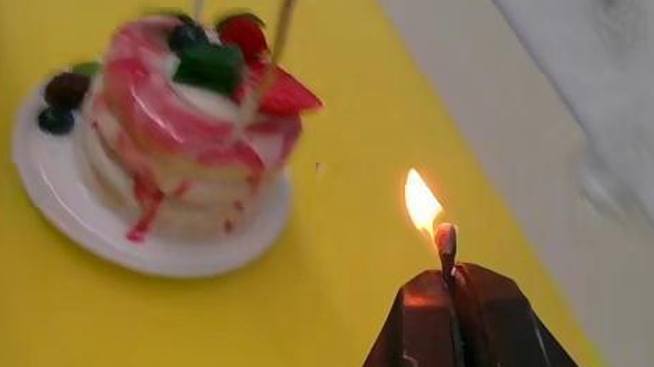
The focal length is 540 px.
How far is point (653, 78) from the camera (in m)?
0.598
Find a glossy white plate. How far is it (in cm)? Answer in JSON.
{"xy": [53, 184], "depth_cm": 21.6}
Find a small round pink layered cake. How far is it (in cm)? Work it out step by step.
Position in the image: (164, 156)
Endpoints: (92, 84), (268, 185)
Apparent span = √((268 − 92)² + (185 − 84)²) = 203 px
Real span ≈ 7.8 cm
Distance from the camera = focal length × real span ÷ apparent span = 540 × 7.8 ÷ 203 = 20.7 cm
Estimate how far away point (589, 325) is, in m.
0.438
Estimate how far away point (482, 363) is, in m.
0.071
